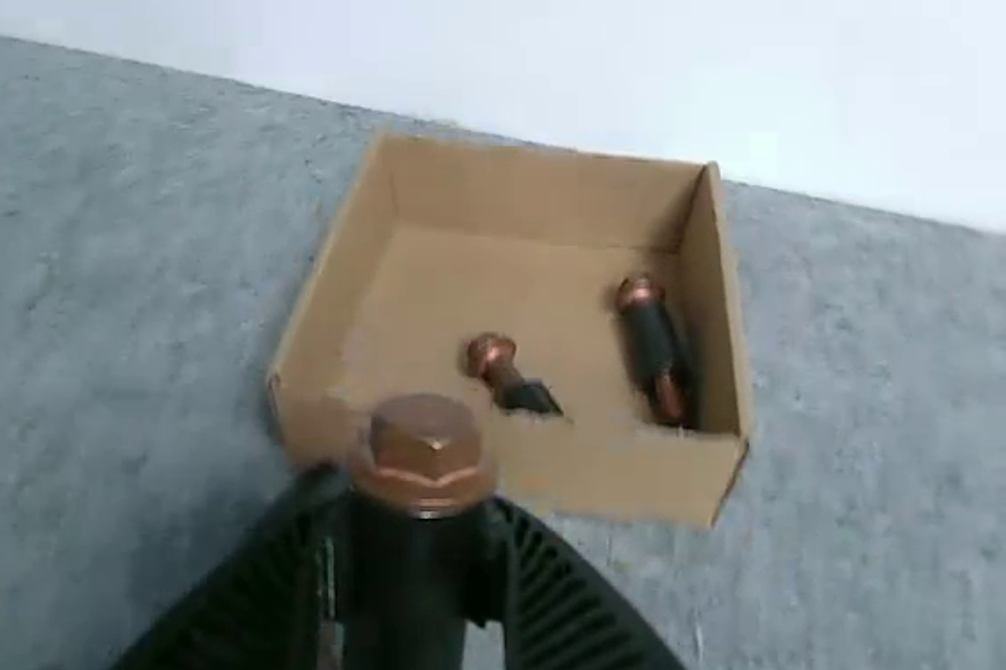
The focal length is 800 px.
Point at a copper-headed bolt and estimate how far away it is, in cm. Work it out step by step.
Position in the image: (418, 458)
Endpoints: (352, 479), (481, 436)
Span in the image = √((481 − 352)² + (479 − 436)²) = 136 px
True span ≈ 1.9 cm
Distance from the camera = focal length × true span ÷ span in the image = 800 × 1.9 ÷ 136 = 11.2 cm
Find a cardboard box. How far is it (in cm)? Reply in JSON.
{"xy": [461, 239], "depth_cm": 38.4}
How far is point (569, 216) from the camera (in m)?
0.372
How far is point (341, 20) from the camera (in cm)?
44.7
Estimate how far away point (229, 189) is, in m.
0.415
